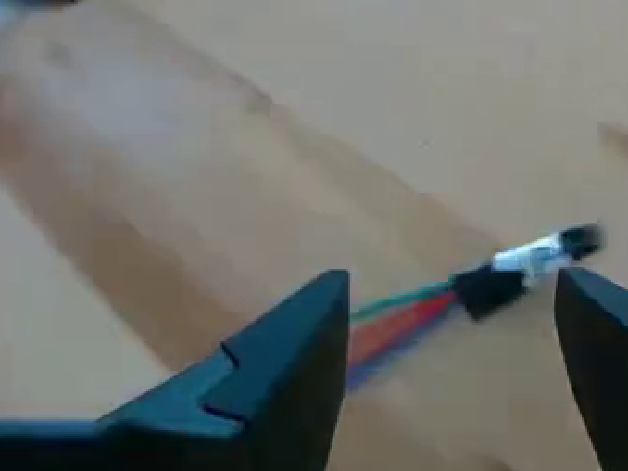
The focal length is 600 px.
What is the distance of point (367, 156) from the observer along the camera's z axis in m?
0.197

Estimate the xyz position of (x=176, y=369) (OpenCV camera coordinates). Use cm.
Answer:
(-4.3, 4.3, 20.6)

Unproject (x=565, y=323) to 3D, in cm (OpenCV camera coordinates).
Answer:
(4.4, 1.5, 10.0)

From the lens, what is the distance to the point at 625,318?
0.256ft

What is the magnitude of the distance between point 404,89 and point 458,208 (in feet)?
0.155

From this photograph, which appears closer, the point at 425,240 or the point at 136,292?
the point at 425,240

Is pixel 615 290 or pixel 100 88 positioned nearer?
pixel 615 290

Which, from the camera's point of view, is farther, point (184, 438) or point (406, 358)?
point (406, 358)

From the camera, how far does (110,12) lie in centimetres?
27.3

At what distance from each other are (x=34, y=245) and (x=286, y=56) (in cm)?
12.0

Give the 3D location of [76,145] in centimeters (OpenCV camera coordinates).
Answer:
(-9.3, -3.6, 25.7)

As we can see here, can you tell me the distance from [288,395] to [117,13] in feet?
0.811

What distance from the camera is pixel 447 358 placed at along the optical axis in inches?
6.60

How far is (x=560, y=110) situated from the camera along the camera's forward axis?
172mm

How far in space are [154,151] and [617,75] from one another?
16.7cm

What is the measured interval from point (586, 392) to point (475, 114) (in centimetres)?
11.4

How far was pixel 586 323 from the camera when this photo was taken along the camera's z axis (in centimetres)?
8.9

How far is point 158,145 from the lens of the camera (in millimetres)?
238

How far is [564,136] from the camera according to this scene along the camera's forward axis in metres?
0.170

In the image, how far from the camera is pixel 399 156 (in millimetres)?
192

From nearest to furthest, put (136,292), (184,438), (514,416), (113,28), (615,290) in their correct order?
(184,438)
(615,290)
(514,416)
(136,292)
(113,28)

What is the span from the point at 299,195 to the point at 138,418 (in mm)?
148

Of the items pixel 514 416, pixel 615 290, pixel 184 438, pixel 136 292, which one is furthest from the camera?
pixel 136 292
